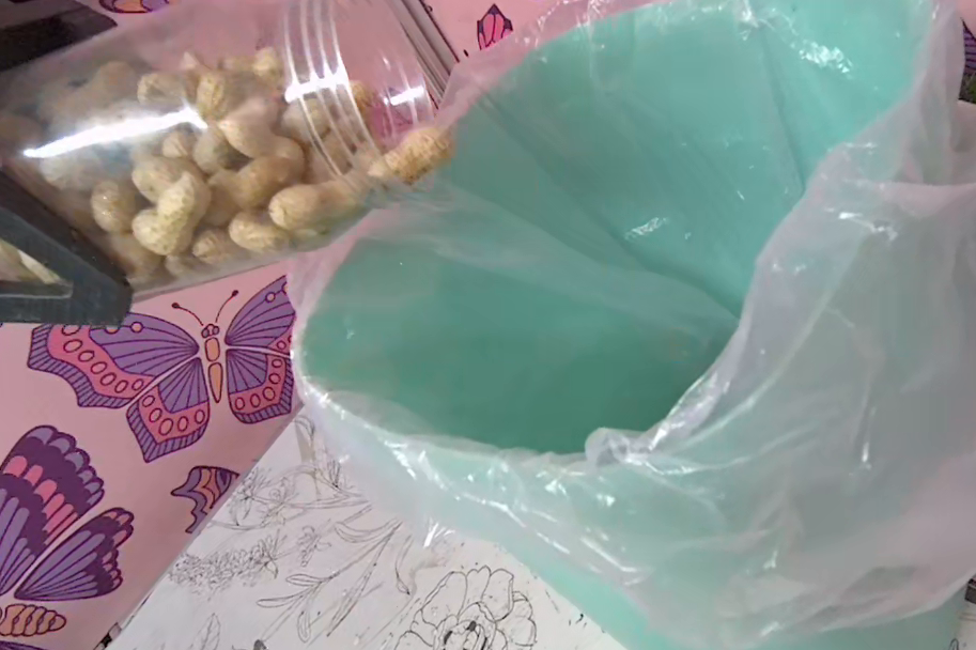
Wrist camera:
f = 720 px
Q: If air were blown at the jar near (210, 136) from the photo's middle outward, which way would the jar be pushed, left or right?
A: left
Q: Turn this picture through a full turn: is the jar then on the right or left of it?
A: left
